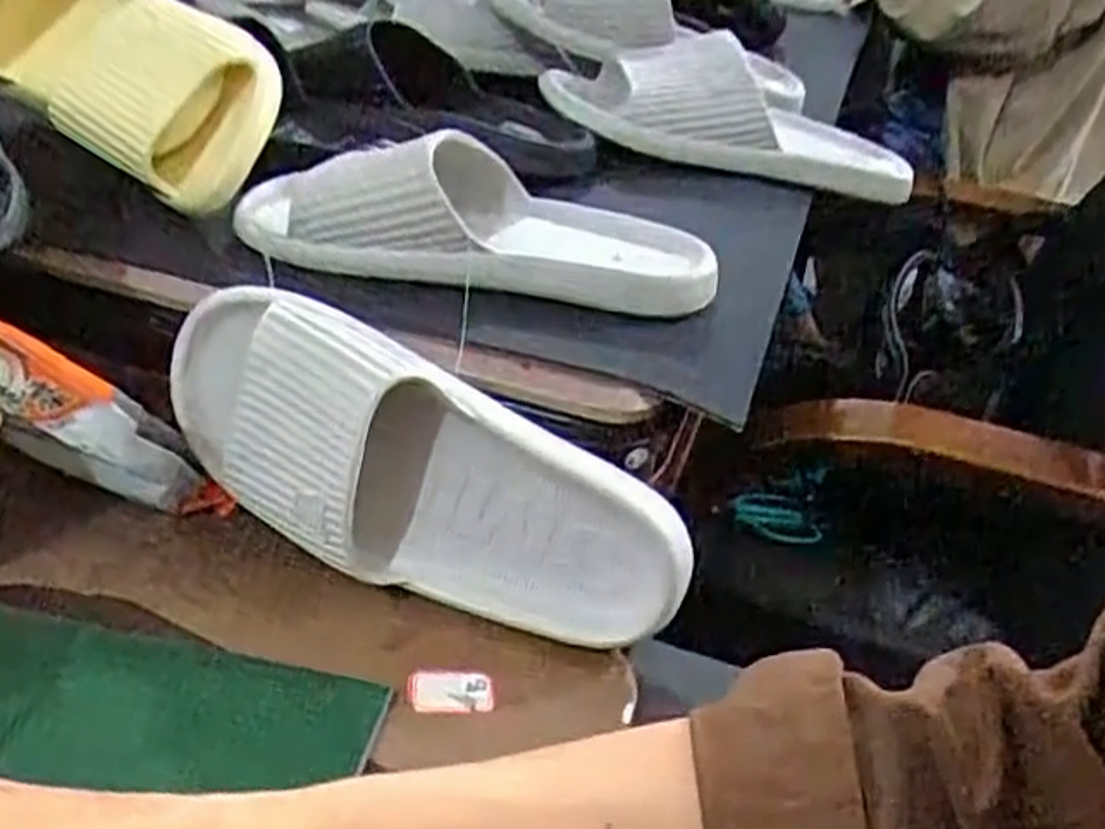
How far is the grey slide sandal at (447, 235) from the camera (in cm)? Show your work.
Edge pixels: (242, 196), (718, 263)
True size ≈ 26.0 cm
Size in pixels = √((718 - 242)² + (263 - 196)²) = 481 px
Focal length ≈ 1030 px
Distance = focal length · true size / size in pixels = 1030 · 26.0 / 481 = 55.7 cm
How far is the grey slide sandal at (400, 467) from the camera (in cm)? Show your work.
Edge pixels: (173, 346), (666, 625)
True size ≈ 26.4 cm
Size in pixels = √((666 - 173)² + (625 - 346)²) = 566 px
Distance = focal length · true size / size in pixels = 1030 · 26.4 / 566 = 48.0 cm
